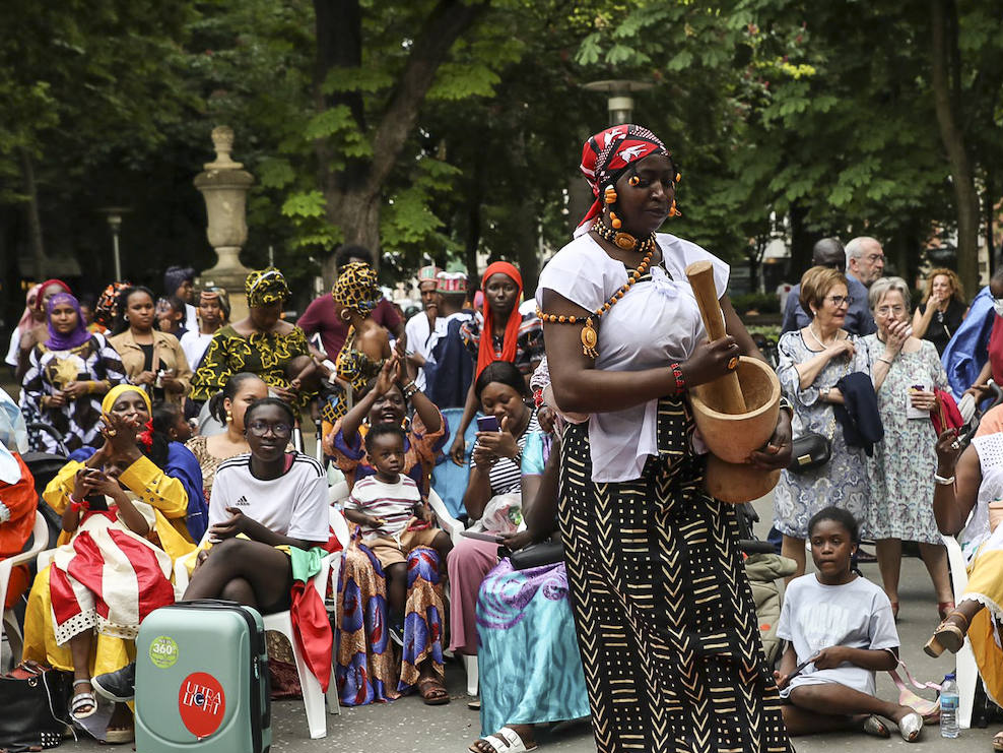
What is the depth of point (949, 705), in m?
6.238
